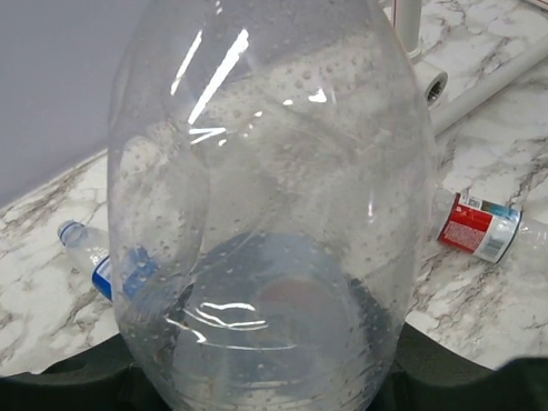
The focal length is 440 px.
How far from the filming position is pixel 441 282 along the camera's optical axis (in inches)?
17.83

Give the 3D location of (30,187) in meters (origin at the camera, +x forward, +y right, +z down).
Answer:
(0.634, -0.343, -0.025)

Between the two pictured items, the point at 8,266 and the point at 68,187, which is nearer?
the point at 8,266

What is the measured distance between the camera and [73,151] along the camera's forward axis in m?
0.640

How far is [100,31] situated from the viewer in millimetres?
549

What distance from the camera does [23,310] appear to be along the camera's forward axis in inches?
20.74

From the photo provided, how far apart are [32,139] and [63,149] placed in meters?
0.043

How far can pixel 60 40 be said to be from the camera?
533 millimetres

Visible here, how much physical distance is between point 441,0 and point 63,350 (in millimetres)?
743

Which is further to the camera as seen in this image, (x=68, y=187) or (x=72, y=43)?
(x=68, y=187)

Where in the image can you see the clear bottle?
[275,180]

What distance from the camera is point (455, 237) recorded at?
1.435 feet

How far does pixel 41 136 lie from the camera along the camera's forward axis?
1.967ft

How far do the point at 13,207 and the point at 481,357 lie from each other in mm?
620

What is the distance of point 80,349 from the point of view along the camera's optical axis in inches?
19.14

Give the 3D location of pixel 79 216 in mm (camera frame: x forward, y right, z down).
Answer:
(591, -257, 15)

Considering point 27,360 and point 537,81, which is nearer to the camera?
point 27,360

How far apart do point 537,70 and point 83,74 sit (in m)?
0.609
